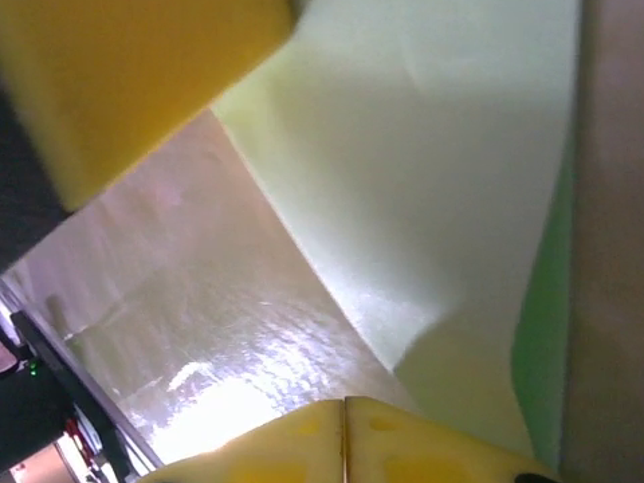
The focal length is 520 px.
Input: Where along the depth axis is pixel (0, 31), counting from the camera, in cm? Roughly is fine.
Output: 5cm.
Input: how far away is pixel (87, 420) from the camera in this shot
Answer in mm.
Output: 352mm.
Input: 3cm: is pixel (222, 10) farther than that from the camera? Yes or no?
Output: Yes.
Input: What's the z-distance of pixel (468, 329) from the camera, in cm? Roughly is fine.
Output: 7cm.
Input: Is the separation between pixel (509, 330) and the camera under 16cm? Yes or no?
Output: Yes.
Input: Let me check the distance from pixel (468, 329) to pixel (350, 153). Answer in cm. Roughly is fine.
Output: 3cm.
